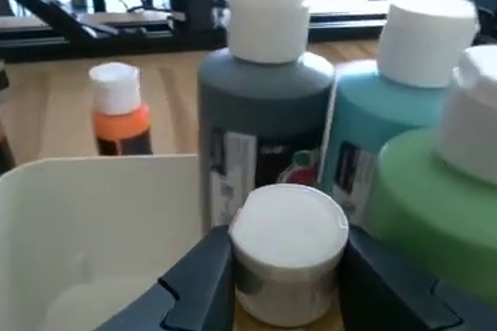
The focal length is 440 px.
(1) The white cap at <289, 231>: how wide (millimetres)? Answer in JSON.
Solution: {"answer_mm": 22}
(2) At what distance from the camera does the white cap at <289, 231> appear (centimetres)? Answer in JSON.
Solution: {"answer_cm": 9.3}
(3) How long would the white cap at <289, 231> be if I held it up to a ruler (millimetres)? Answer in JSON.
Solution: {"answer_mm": 32}
